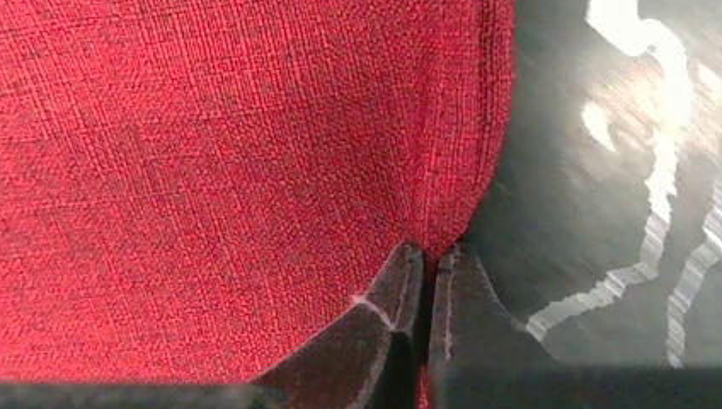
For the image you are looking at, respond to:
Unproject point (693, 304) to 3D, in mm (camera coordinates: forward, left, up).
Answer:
(147, -70, -21)

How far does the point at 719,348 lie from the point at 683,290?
17 mm

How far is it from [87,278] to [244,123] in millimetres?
50

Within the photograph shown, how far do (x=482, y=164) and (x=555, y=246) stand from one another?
2.5 cm

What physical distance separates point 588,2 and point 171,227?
9.2 centimetres

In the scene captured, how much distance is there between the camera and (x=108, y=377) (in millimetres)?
174

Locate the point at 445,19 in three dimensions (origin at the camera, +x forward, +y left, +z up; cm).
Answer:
(12.7, -1.5, 3.2)

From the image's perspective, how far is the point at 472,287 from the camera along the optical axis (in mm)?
115

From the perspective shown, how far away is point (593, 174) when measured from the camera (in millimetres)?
138

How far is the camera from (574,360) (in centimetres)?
15.8

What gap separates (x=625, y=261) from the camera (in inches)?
5.72

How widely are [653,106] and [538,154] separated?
23 millimetres

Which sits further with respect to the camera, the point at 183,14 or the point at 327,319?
the point at 327,319

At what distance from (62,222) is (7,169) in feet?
0.046

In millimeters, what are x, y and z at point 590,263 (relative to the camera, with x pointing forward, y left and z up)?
(147, -47, -12)

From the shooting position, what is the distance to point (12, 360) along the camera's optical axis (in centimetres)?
17.6

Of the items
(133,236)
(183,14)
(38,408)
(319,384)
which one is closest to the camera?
(38,408)

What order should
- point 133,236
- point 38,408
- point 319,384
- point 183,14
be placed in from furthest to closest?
point 133,236
point 183,14
point 319,384
point 38,408

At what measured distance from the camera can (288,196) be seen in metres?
0.148

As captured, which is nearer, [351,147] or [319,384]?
[319,384]

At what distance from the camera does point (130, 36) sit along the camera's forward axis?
0.139 metres

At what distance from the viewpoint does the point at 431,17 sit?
0.423ft
